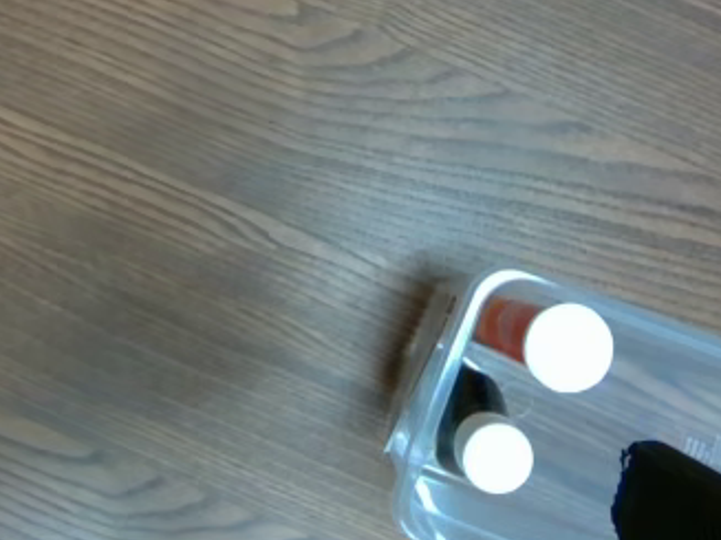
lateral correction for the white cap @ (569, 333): right
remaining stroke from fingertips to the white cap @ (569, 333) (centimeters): 15.9
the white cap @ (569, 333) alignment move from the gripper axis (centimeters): right 11.6, then down 9.2
